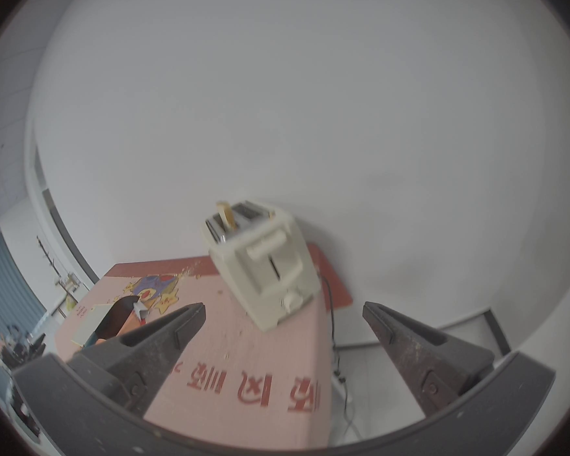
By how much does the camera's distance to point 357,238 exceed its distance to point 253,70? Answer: 16.1 centimeters
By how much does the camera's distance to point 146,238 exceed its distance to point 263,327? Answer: 31.6 centimeters
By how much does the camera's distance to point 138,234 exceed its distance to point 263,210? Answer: 27.6 centimeters
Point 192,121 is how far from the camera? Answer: 31.8 centimeters
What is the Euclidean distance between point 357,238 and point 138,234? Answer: 80.3 centimeters
